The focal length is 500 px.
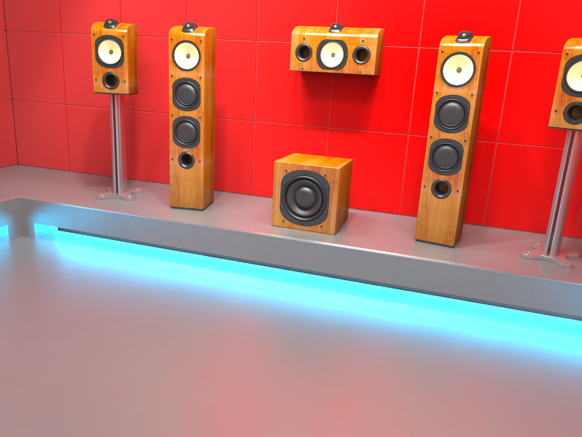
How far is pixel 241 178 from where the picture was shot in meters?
3.45

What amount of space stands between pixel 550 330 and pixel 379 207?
4.05 ft

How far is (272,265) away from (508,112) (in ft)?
5.21

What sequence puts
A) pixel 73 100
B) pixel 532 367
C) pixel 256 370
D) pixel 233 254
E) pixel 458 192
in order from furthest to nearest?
1. pixel 73 100
2. pixel 233 254
3. pixel 458 192
4. pixel 532 367
5. pixel 256 370

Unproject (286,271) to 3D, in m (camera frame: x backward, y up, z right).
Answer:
(-2.81, -0.30, -0.03)

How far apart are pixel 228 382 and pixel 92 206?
164 cm

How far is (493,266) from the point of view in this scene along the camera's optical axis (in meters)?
2.36

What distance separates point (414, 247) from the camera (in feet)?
8.38

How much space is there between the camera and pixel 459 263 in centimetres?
236

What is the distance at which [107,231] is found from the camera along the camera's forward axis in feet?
9.57

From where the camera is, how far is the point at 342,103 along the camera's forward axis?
10.2 feet

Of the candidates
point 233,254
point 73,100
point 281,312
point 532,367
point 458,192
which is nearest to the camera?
point 532,367

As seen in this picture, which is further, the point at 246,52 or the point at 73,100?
the point at 73,100

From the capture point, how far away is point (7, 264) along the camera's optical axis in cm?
268

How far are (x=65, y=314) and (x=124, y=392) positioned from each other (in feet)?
2.22

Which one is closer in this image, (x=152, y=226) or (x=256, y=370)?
(x=256, y=370)

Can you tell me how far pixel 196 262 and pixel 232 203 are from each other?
0.50m

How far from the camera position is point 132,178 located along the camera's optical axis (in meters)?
3.71

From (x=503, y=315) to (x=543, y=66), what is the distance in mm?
1368

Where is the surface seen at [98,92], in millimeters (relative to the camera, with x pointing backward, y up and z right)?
(-2967, 741, -1136)

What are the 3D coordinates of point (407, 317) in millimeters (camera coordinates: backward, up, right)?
(-2349, -462, 544)

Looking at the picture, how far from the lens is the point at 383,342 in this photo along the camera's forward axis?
6.94 ft

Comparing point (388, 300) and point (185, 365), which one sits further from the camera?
point (388, 300)
